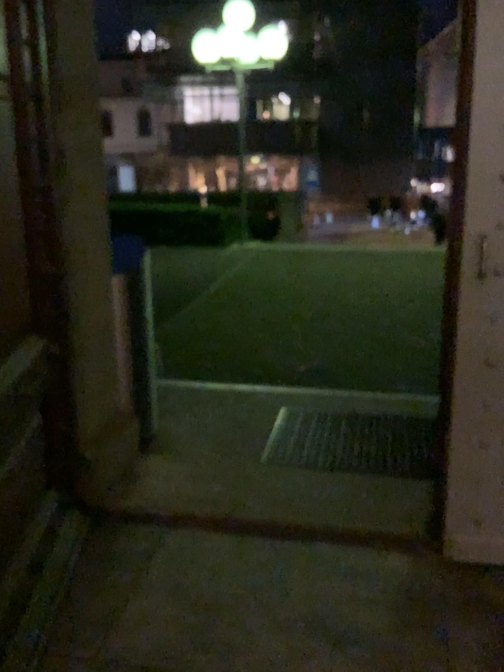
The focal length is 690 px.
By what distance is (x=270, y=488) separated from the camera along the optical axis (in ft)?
10.1

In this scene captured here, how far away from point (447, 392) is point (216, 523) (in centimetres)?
105

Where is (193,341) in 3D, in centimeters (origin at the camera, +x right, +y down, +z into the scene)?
(-41, 4, 488)

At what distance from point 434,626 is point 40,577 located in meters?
1.27

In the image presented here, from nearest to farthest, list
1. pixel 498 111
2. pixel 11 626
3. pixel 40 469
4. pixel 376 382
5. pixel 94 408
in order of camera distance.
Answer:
pixel 11 626 → pixel 498 111 → pixel 40 469 → pixel 94 408 → pixel 376 382

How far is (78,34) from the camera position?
2.57 m

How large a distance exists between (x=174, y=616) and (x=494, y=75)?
2003 millimetres

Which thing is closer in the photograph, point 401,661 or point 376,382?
point 401,661

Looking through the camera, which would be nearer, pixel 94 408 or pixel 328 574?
pixel 328 574

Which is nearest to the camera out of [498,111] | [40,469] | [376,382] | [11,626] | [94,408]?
[11,626]

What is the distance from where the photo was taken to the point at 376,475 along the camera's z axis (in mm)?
3166

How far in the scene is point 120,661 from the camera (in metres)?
2.11

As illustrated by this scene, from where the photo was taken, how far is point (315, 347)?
4580 millimetres

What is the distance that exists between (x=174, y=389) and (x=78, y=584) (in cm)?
196

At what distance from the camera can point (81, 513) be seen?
283 centimetres

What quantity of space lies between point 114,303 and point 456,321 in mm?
1529

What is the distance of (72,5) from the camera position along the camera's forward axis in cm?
250

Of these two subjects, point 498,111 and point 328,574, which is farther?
point 328,574

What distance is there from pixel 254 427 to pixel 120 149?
1.62 meters

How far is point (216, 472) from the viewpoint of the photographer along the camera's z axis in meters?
3.26

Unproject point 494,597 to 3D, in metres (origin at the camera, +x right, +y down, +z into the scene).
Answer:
(0.81, 0.87, 2.39)

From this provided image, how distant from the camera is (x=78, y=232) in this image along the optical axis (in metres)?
2.69

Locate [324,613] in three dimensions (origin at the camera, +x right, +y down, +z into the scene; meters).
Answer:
(0.24, 0.90, 2.31)
